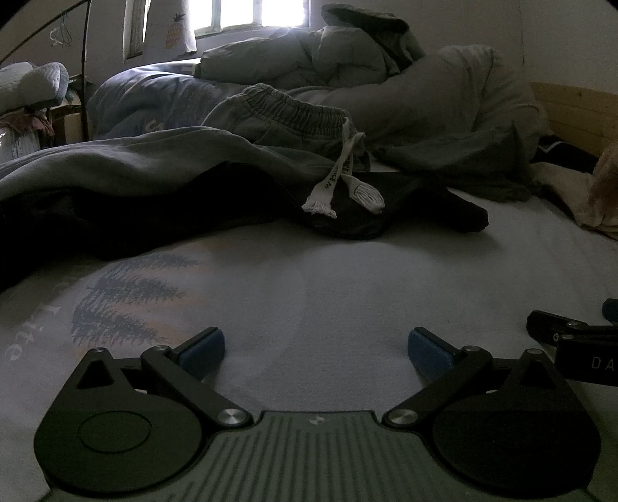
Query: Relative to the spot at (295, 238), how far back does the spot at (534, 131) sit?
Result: 39 centimetres, approximately.
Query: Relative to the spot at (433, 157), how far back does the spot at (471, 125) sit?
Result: 29 centimetres, approximately.
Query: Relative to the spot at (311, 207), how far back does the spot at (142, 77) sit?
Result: 35 centimetres, approximately.
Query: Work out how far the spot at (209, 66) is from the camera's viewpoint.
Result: 59 centimetres.
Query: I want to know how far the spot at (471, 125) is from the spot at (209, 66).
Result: approx 75 centimetres
